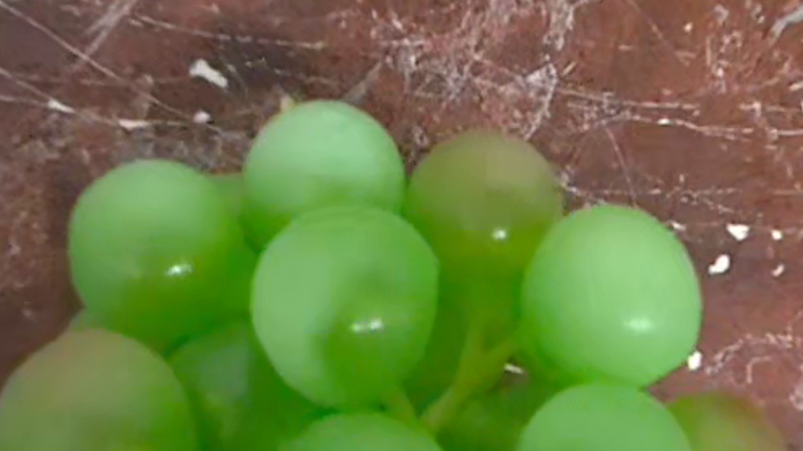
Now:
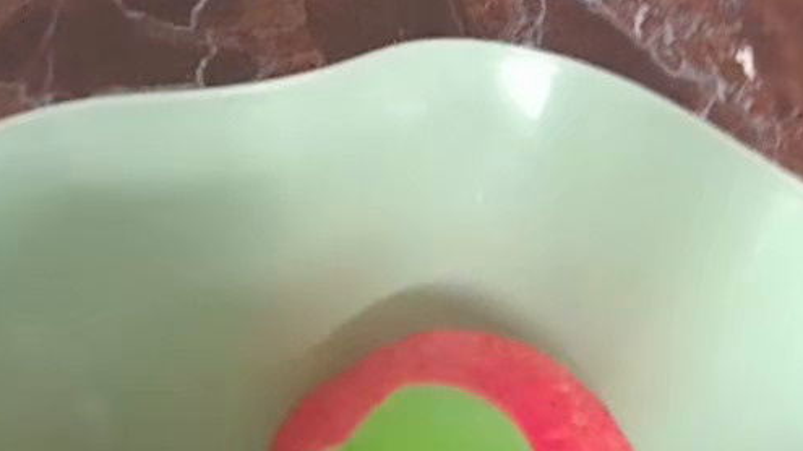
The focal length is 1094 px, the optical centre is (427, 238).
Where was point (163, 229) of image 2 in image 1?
out of view
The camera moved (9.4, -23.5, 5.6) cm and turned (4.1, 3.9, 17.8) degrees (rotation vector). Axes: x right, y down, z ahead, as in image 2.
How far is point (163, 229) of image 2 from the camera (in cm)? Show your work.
Same point in image 1: out of view, so can't triangulate
Depth by eye ≈ 13.6 cm
